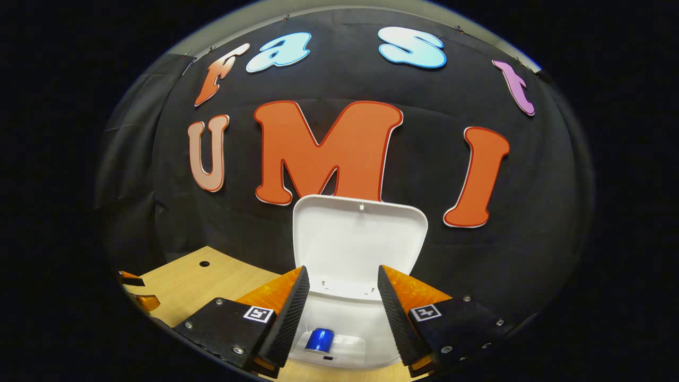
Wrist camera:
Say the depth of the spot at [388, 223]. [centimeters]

~21.4 centimetres

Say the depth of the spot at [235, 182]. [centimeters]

~44.2 centimetres

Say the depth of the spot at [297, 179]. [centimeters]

~38.6 centimetres

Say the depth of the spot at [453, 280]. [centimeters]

~42.4 centimetres

